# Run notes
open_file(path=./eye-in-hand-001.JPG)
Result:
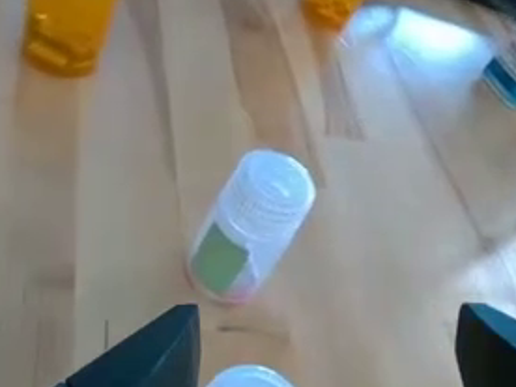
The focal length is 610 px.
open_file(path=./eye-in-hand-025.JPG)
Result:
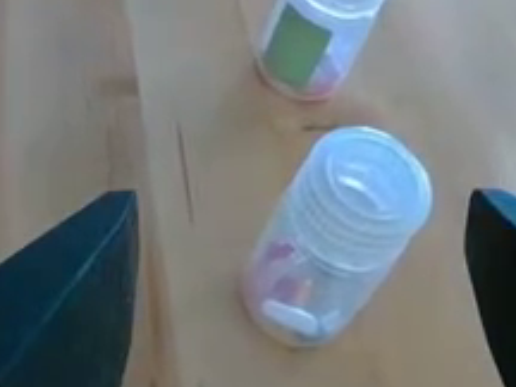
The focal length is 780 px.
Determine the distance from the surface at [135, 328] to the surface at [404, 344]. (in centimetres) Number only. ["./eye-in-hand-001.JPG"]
12.9
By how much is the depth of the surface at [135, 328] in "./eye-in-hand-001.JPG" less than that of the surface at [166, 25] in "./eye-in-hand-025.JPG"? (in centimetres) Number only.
5.6
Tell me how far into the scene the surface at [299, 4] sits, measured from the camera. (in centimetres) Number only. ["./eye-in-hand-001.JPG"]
49.4
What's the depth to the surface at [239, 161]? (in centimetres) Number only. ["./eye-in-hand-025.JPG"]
26.4
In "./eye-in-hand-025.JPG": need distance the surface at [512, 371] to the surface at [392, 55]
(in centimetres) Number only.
23.7
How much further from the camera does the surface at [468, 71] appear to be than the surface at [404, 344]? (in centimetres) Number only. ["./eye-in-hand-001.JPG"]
25.4
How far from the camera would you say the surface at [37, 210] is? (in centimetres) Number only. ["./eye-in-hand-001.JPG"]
25.9
